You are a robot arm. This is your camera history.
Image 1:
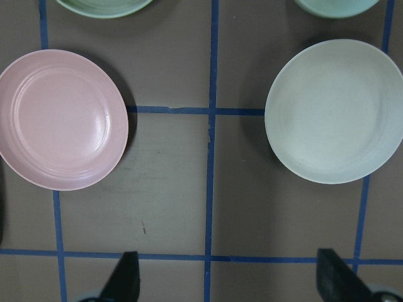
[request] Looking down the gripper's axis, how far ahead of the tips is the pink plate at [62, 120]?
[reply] Still 28.7 centimeters.
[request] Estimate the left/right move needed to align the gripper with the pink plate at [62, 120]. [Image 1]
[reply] 22.7 centimeters left to line up with the pink plate at [62, 120].
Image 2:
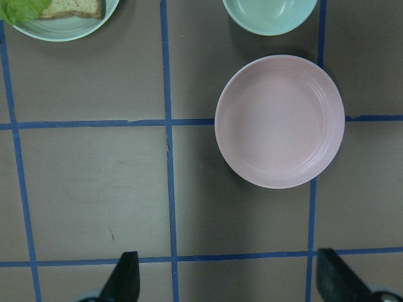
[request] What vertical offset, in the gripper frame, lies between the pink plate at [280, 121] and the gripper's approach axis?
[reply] 7.1 centimeters up in the tool frame.
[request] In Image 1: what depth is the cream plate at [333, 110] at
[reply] The camera is 42.5 centimeters from the cream plate at [333, 110].
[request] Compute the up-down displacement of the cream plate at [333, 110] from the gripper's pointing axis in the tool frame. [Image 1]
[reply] Approximately 8.8 centimeters up.
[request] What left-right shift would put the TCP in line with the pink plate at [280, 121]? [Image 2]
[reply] Best guess: 10.9 centimeters right.
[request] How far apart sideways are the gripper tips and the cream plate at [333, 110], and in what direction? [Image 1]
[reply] I'd say 17.6 centimeters right.
